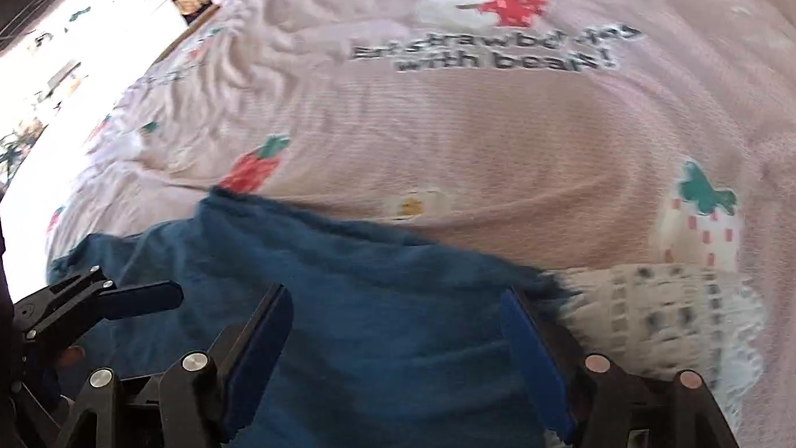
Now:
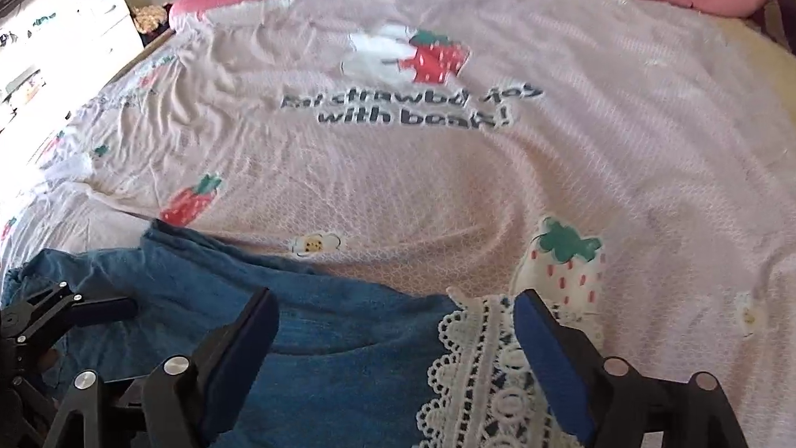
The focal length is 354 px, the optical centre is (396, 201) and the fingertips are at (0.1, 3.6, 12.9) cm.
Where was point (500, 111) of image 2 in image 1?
[600, 53]
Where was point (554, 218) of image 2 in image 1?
[693, 163]
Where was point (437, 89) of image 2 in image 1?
[526, 32]
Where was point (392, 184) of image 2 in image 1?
[499, 131]
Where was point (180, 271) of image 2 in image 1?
[241, 246]
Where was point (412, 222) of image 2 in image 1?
[529, 174]
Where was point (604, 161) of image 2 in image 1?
[718, 107]
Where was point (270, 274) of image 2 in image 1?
[352, 246]
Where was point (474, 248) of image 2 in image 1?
[605, 201]
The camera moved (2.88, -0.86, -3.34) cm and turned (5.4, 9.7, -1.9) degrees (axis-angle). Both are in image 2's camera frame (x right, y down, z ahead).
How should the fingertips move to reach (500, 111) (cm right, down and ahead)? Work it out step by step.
Match in image 1: (600, 53)
Lens distortion: too large to triangulate
Estimated depth ≈ 27.2 cm
Right of the camera ≈ 8.4 cm
Down from the camera ≈ -7.3 cm
From the fingertips = (right, down, depth) - fingertips = (8.4, -7.3, 27.2) - (0.1, 3.6, 12.9) = (8.3, -10.9, 14.3) cm
Would closing now pinch that exact spot? no
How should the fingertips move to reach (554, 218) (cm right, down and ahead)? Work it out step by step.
Match in image 1: (693, 163)
Lens distortion: too large to triangulate
Estimated depth ≈ 17.9 cm
Right of the camera ≈ 8.6 cm
Down from the camera ≈ 0.9 cm
From the fingertips = (right, down, depth) - fingertips = (8.6, 0.9, 17.9) - (0.1, 3.6, 12.9) = (8.5, -2.7, 5.0) cm
Would closing now pinch that exact spot? no
